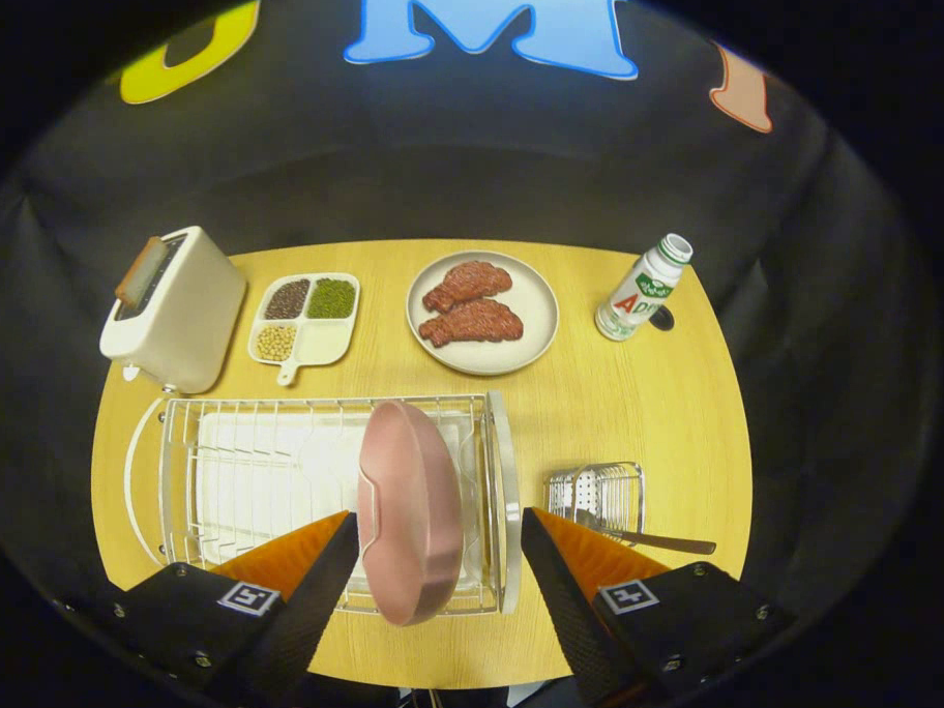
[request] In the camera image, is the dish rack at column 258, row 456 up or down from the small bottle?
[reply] down
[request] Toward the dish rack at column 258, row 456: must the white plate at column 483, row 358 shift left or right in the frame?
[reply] left
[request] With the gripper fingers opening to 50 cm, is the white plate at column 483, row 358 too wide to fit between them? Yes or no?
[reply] No
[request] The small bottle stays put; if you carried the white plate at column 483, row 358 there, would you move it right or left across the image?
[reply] right
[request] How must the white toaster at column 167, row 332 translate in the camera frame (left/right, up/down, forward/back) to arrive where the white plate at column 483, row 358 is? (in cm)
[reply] right: 36.7, down: 3.2 and forward: 12.2
